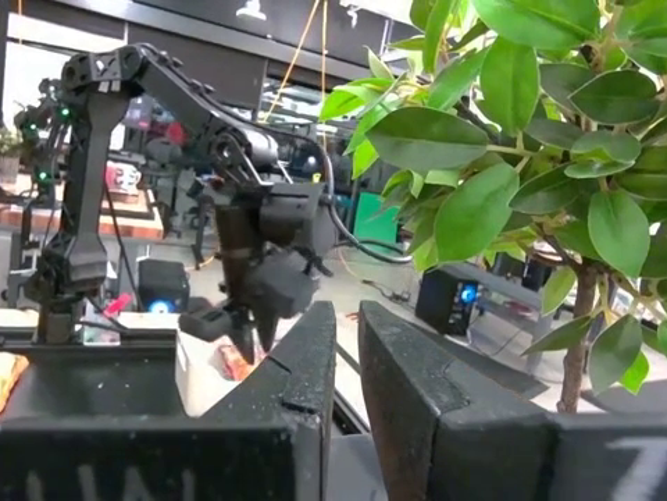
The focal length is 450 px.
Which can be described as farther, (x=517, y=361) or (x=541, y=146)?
(x=517, y=361)

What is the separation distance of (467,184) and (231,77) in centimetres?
422.5

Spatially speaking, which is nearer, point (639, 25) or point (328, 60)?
point (639, 25)

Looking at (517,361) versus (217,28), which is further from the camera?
(217,28)

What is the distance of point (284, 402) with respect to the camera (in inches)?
2.41

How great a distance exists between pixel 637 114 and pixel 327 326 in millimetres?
141

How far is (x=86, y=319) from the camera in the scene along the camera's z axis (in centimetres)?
69.7

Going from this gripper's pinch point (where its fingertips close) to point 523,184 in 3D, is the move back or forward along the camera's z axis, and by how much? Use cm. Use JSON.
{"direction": "forward", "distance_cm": 6.7}

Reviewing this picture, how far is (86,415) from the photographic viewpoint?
51.5cm

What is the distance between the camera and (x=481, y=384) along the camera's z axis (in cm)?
6.8

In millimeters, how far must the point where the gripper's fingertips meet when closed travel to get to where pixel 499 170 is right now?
101

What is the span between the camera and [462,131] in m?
0.173

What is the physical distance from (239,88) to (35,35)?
162.5 centimetres

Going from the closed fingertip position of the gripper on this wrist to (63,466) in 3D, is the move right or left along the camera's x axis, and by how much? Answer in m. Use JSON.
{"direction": "left", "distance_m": 0.026}

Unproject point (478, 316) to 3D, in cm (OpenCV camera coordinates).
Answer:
(115.3, 52.5, 366.3)

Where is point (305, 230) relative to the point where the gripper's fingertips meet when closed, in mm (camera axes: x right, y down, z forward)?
(-34, -38, 336)

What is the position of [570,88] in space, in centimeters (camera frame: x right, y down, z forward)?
(8.6, -5.9, 16.8)

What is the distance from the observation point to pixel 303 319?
9.2cm

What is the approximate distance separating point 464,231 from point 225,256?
0.355 m

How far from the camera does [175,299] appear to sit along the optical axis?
78.30 inches

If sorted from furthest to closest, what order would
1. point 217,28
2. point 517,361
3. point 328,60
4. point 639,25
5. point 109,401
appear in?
point 328,60, point 217,28, point 517,361, point 109,401, point 639,25

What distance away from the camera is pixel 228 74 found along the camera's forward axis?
3979 millimetres

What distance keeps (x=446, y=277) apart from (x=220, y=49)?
273.9 cm

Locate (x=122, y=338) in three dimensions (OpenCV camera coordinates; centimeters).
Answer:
(-32.6, 13.7, 68.5)

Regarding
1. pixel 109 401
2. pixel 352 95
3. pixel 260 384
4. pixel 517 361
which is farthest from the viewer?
pixel 517 361

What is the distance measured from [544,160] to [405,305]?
3965 millimetres

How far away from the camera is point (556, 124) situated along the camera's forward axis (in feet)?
0.573
